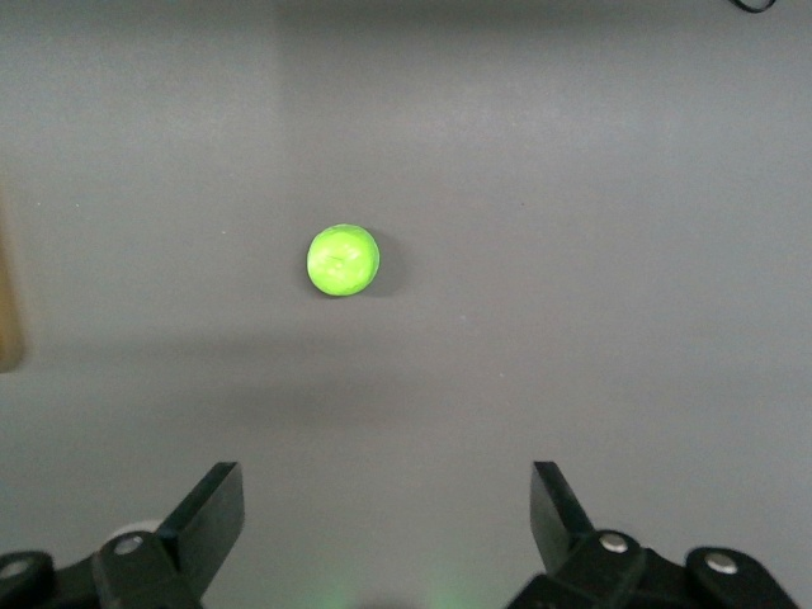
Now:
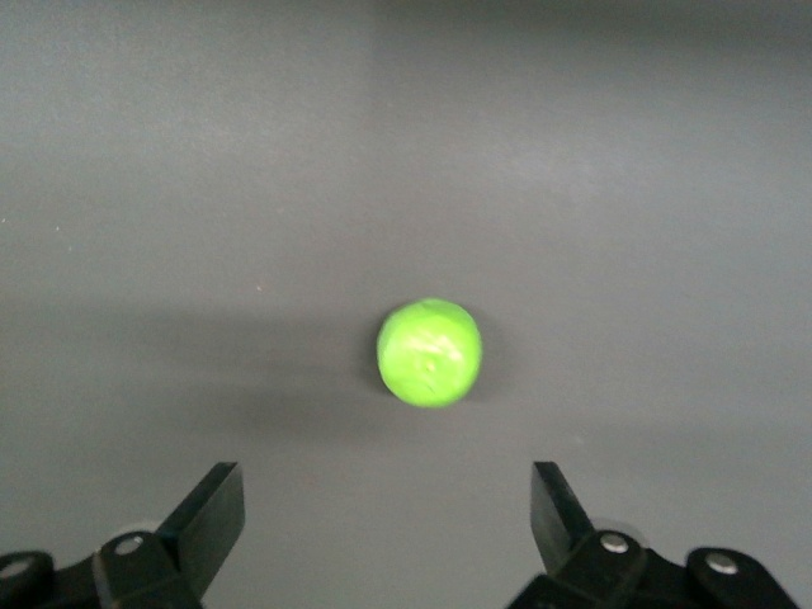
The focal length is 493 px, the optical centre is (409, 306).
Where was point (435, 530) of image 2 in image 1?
[371, 395]
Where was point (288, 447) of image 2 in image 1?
[259, 344]
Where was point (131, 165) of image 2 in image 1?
[122, 154]
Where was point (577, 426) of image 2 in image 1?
[461, 307]
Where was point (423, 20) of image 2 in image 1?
[311, 31]
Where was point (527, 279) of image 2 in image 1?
[409, 205]
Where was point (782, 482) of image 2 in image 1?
[611, 333]
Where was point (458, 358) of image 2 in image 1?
[359, 259]
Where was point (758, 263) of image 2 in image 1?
[570, 176]
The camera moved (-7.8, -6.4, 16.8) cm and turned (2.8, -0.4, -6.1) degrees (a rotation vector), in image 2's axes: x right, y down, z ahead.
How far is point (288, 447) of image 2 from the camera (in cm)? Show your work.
Match in image 1: (259, 344)
Lens distortion: small
Without the rotation = (259, 344) rotated by (-2.8, 0.4, 6.1) degrees = (258, 352)
Disparity in y = 352 - 447 = -95 px
Pixels from centre = 352 - 306 = 46 px
Depth = (focal length * move down - pixels from centre * move ahead) / disparity = (493 * (-6.4) - 46 * 16.8) / (-95) = (-3155.2 - 772.8) / (-95) = -3928 / (-95) = 41.3 cm
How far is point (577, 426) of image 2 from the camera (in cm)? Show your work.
Match in image 1: (461, 307)
Lens distortion: small
Without the rotation = (461, 307) rotated by (-2.8, 0.4, 6.1) degrees = (463, 337)
Disparity in x = 463 - 577 = -114 px
Pixels from centre = 463 - 409 = 54 px
Depth = (focal length * move right - pixels from centre * move ahead) / disparity = (493 * (-7.8) - 54 * 16.8) / (-114) = (-3845.4 - 907.2) / (-114) = -4752.6 / (-114) = 41.7 cm
